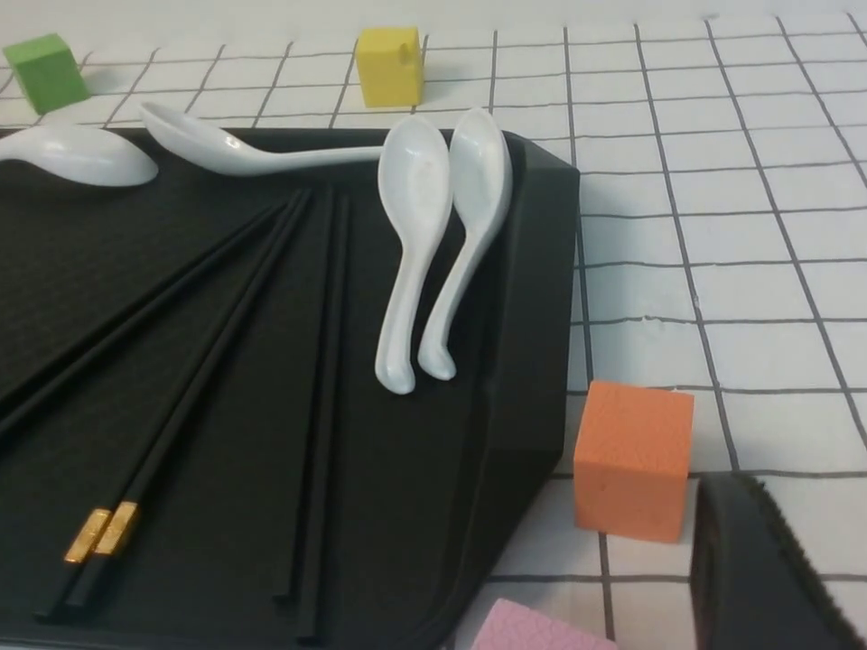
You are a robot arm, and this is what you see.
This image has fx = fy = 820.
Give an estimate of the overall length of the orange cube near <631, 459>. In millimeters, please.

54 millimeters

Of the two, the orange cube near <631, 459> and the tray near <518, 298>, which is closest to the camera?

The orange cube

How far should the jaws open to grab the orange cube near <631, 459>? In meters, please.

0.037 meters

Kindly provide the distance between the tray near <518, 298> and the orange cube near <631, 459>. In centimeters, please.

10.8 centimeters

